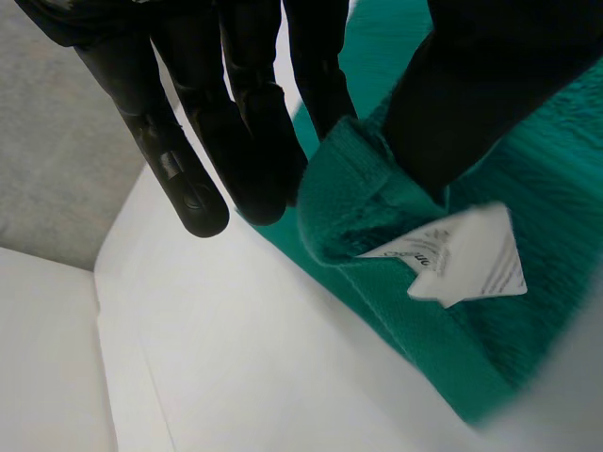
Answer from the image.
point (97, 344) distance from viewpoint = 0.466m.
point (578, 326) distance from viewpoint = 0.139m.
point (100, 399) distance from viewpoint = 0.386m.
